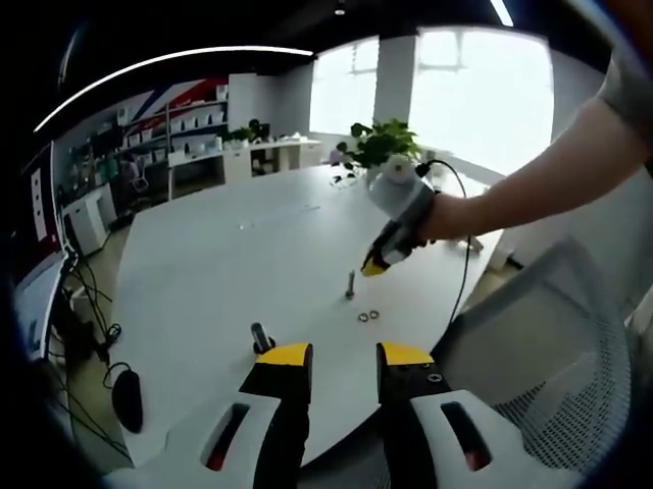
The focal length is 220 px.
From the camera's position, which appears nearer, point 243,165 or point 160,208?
point 160,208

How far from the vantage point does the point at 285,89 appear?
4223 millimetres

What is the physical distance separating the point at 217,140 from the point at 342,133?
217.9cm

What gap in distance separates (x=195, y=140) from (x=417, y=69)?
16.103ft

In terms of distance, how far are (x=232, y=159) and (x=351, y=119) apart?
213.0cm

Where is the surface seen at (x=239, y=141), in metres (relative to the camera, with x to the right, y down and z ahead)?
(-1.594, -1.684, 2.817)

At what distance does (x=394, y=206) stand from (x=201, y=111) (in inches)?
231.51

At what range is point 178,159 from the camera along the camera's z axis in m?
1.998

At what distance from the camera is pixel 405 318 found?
1.209ft

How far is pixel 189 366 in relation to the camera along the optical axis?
24.1 centimetres

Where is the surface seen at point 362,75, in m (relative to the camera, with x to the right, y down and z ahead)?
(0.367, -2.927, 2.792)

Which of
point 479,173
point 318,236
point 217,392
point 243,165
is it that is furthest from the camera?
point 243,165

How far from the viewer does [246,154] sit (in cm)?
262.6

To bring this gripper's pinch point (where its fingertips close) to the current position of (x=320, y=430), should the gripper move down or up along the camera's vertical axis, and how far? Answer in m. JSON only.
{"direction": "down", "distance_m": 0.178}

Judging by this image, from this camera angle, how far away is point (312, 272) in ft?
1.524

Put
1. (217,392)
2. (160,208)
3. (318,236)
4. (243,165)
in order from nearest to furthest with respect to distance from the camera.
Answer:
(217,392)
(318,236)
(160,208)
(243,165)

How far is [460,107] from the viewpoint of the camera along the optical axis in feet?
6.258

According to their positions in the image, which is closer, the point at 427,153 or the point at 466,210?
the point at 466,210

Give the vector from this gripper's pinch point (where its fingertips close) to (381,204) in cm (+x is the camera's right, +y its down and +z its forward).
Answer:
(5.4, -10.7, 14.5)

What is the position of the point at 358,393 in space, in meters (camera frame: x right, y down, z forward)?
(0.024, 0.200, 0.249)

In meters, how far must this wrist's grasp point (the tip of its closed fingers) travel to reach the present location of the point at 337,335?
0.227

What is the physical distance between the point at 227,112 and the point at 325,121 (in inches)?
107.28

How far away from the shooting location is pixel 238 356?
27.9 centimetres

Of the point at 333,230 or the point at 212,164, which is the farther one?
the point at 212,164

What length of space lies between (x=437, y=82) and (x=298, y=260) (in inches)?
114.29

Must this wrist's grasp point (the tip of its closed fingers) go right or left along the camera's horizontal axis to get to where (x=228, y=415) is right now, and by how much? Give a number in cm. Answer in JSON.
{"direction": "left", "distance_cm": 3.3}

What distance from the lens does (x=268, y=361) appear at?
3.30 inches
